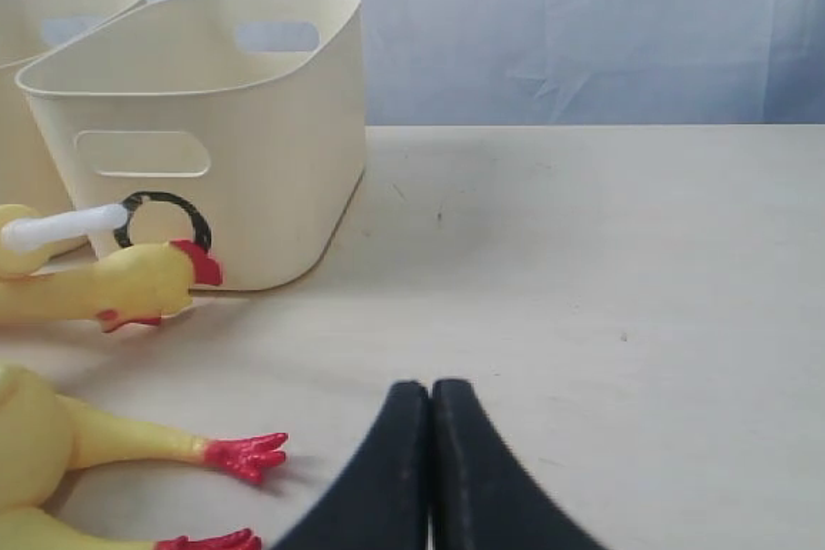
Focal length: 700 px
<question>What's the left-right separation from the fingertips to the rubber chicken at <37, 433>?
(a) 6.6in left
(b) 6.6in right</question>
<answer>a</answer>
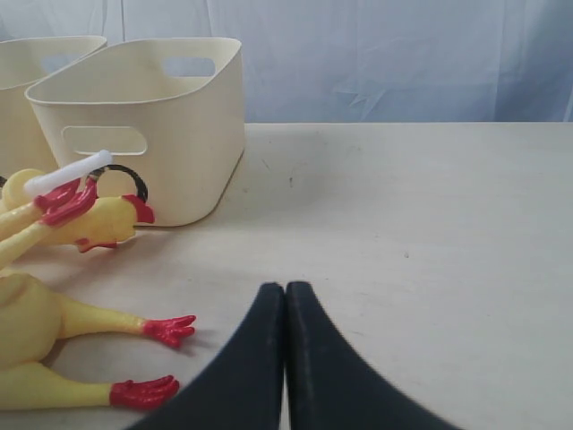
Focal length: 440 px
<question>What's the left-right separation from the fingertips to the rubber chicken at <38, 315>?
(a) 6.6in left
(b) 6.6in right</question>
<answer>a</answer>
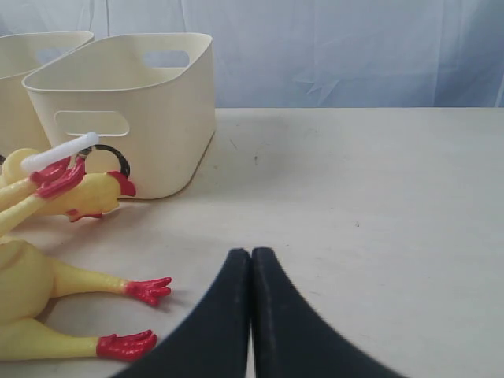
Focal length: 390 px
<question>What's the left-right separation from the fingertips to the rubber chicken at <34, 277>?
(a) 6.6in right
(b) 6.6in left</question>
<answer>b</answer>
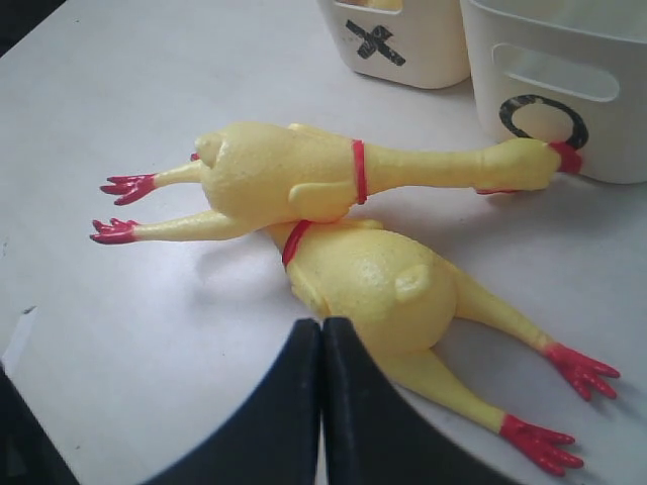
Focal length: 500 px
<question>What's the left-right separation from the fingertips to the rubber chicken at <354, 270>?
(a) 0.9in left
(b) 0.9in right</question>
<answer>b</answer>
